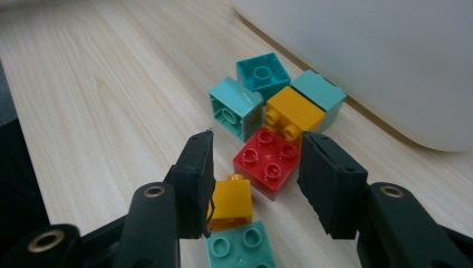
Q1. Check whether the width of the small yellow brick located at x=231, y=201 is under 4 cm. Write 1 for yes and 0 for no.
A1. 1

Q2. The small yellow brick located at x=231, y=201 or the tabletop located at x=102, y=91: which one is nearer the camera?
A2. the small yellow brick

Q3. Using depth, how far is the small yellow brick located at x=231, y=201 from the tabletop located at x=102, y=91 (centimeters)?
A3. around 15.8 cm

